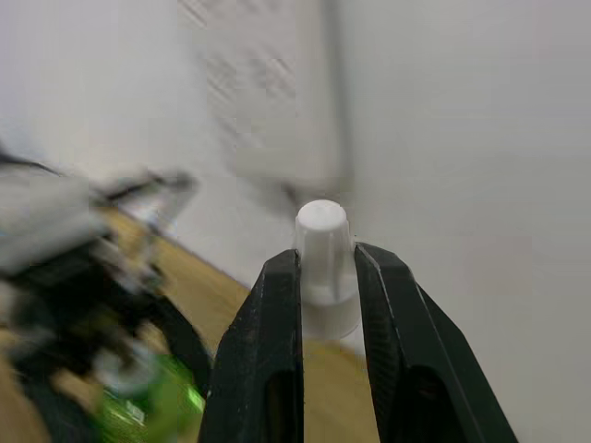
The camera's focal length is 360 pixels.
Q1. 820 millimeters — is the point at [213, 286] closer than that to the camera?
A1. yes

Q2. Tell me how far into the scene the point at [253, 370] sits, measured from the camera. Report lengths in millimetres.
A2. 60

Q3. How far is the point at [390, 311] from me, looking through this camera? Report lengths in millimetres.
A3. 69

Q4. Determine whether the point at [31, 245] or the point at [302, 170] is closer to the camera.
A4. point at [31, 245]

